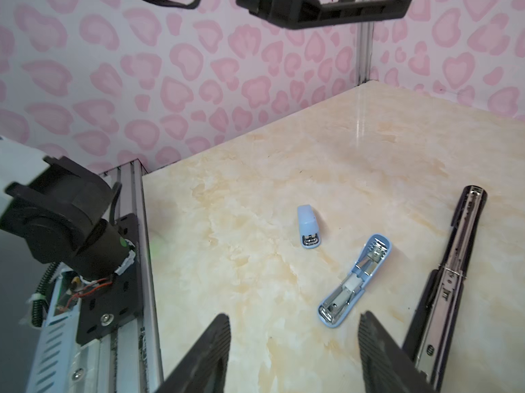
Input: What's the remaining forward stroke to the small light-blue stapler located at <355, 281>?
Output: 12.5 cm.
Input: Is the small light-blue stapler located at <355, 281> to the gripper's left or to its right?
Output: Right.
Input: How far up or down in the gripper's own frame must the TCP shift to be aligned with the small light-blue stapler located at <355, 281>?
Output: 11.0 cm down.
